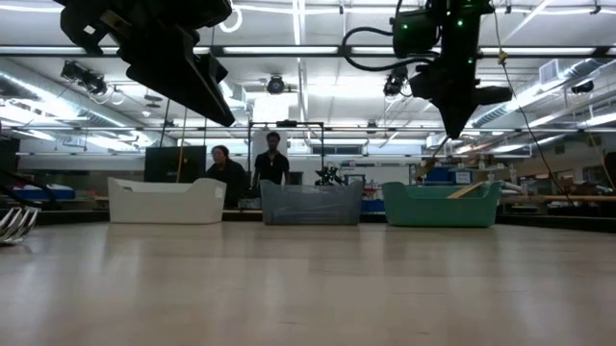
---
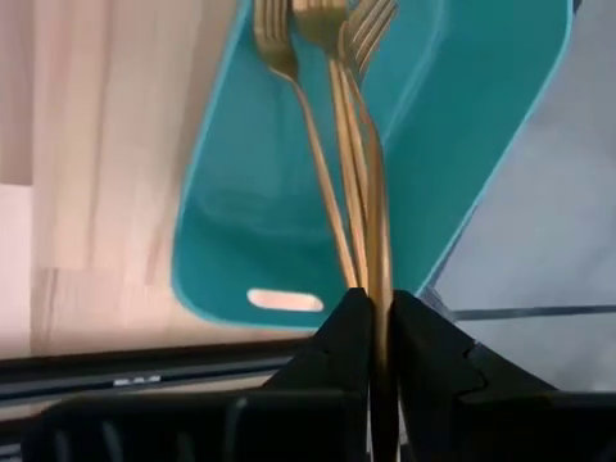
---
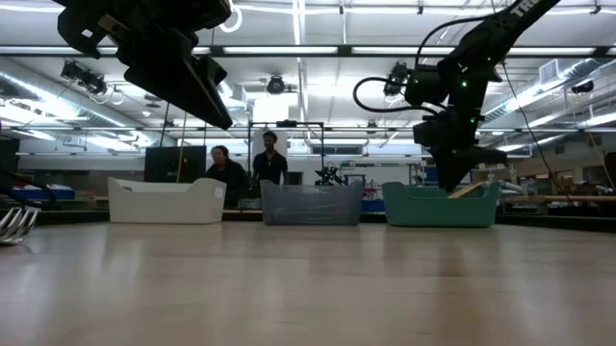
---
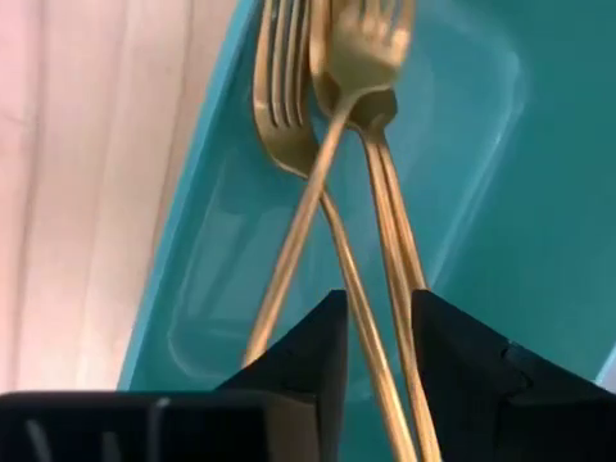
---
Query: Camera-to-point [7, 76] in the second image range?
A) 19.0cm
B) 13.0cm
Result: A) 19.0cm
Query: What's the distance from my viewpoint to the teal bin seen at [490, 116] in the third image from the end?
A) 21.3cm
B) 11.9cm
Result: A) 21.3cm
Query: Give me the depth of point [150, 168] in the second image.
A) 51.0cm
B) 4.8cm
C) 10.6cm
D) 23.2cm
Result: D) 23.2cm
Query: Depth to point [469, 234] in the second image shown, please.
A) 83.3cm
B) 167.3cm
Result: B) 167.3cm
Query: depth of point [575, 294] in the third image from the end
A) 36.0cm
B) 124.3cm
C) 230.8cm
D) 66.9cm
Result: C) 230.8cm
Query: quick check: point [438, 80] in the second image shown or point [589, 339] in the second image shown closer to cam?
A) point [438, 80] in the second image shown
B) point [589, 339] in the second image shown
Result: A) point [438, 80] in the second image shown
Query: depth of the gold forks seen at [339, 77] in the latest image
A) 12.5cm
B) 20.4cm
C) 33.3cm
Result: A) 12.5cm
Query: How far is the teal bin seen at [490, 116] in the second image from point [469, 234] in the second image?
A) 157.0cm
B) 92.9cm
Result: A) 157.0cm
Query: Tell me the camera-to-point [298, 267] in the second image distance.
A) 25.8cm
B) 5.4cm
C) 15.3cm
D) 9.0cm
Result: A) 25.8cm
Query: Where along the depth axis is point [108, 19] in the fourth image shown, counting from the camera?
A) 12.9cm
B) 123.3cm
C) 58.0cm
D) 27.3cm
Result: A) 12.9cm
